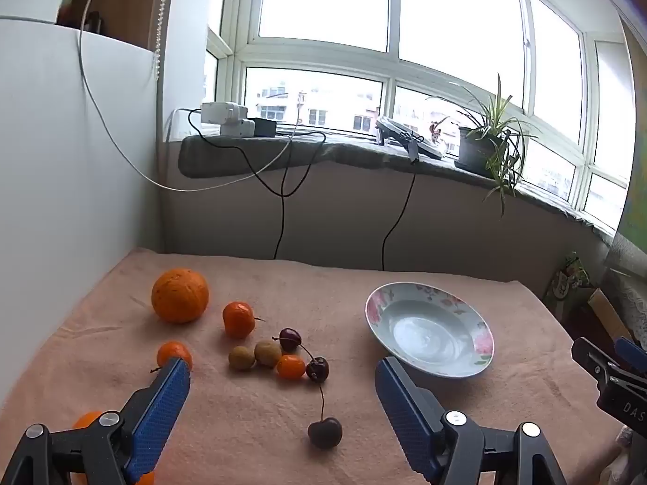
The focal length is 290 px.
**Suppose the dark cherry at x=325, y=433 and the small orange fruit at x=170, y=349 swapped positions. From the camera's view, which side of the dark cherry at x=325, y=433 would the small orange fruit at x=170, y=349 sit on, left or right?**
right

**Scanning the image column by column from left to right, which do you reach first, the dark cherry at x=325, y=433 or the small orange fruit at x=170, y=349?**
the small orange fruit

